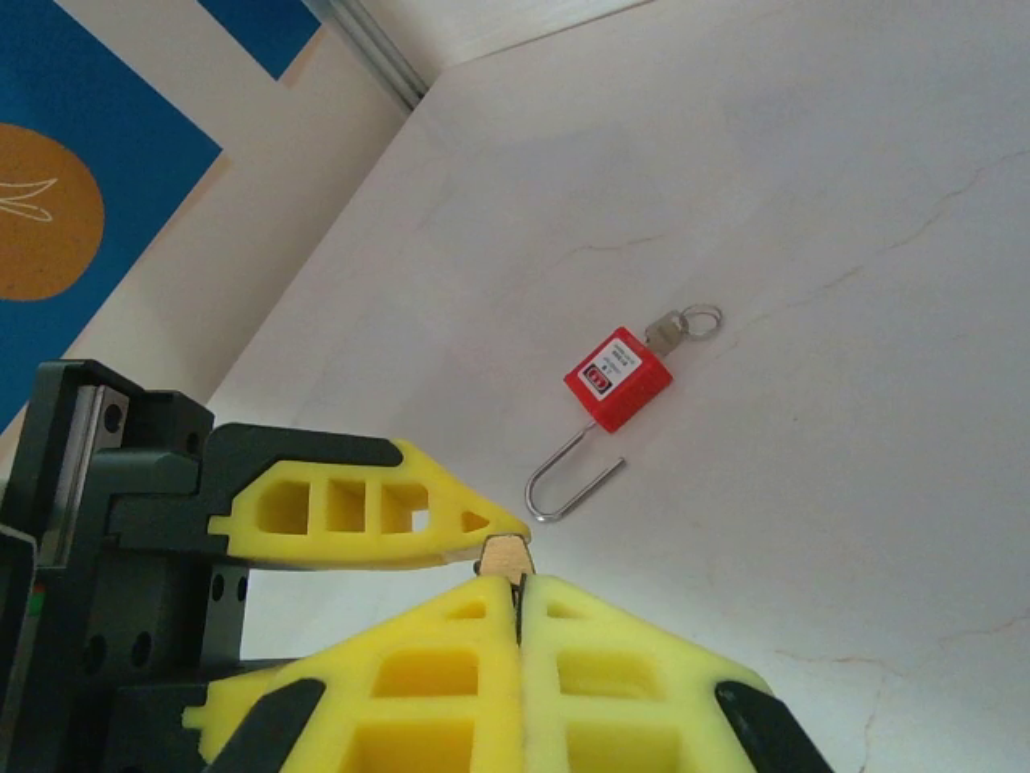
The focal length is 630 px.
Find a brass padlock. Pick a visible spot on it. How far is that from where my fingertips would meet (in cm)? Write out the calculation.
Where the fingertips would meet: pixel (521, 612), depth ≈ 9.4 cm
Brass padlock: pixel (504, 556), depth ≈ 12.5 cm
Forward = object depth - fingertip depth = 12.5 - 9.4 = 3.1 cm
Right of the fingertips ≈ -0.3 cm
Down from the fingertips ≈ 0.0 cm
Total distance = √(forward² + right² + down²) = √(3.1² + (-0.3)² + 0.0²) = 3.1 cm
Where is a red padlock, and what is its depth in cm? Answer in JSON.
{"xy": [618, 380], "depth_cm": 32.9}
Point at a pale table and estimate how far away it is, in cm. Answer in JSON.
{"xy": [837, 242], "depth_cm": 32.0}
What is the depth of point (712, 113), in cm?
43.8
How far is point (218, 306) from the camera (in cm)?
72.2
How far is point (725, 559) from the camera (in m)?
0.268
